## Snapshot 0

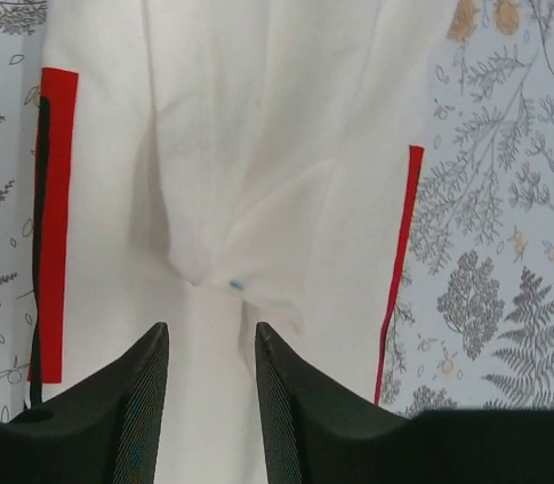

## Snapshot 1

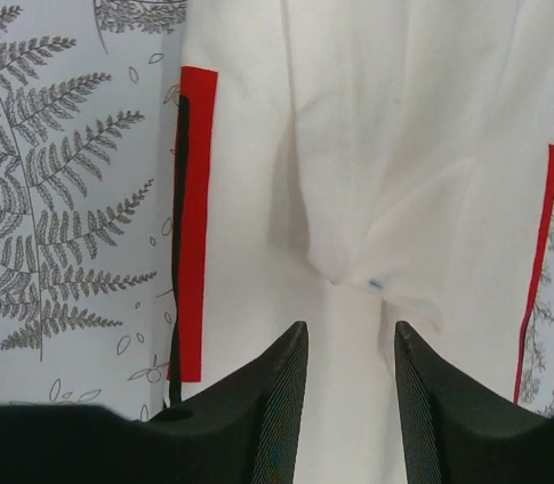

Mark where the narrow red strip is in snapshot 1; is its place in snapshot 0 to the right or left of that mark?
left
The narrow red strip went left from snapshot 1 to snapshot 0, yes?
yes
